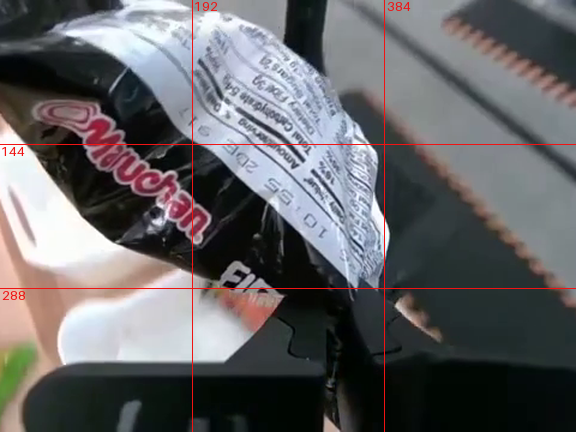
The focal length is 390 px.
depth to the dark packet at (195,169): 81 millimeters.
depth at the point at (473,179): 1414 millimeters.
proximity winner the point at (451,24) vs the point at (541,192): The point at (541,192).
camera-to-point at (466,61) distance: 1745 millimeters.
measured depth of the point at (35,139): 77 millimeters.
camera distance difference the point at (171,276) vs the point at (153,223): 229 millimeters.
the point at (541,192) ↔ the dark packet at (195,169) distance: 1607 millimeters.
